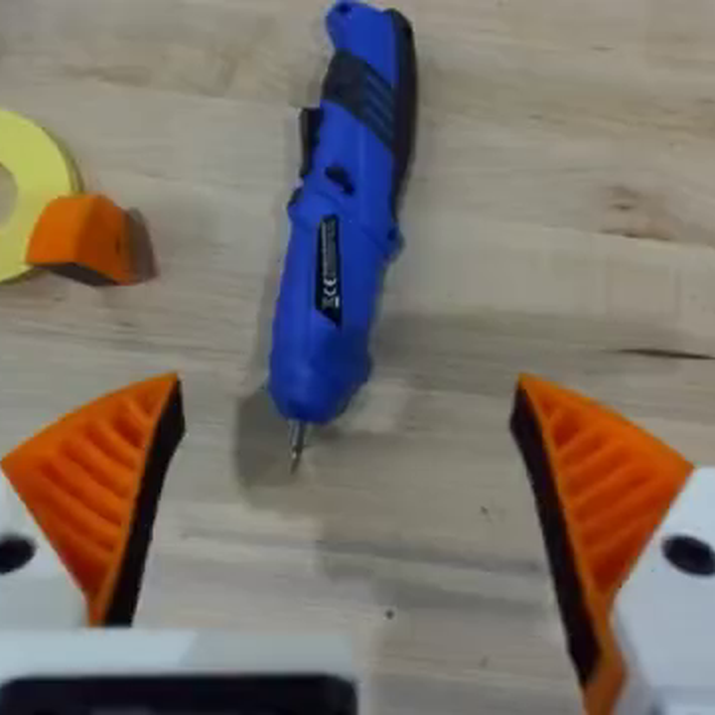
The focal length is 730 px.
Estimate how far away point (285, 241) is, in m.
0.378
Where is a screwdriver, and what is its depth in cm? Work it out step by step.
Location: (362, 122)
Edge pixels: (291, 231), (401, 245)
Span in the image = √((401 - 291)² + (245 - 231)²) = 111 px
True span ≈ 5.4 cm
Depth = focal length × true span / span in the image = 730 × 5.4 / 111 = 35.5 cm
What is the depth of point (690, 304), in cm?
38.0
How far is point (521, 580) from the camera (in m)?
0.376
